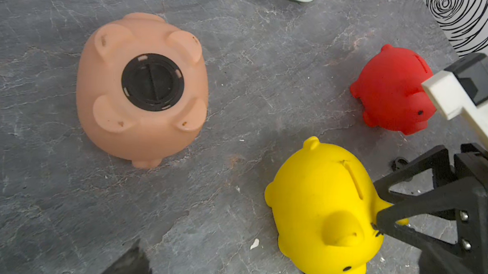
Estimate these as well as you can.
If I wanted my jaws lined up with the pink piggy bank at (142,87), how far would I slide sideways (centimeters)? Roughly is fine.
11 to the left

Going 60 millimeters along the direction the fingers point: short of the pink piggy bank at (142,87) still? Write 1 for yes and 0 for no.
1

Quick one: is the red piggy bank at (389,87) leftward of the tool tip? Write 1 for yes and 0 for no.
0

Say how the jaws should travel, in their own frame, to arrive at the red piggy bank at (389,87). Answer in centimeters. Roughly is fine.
15 to the right, 7 down and 28 forward

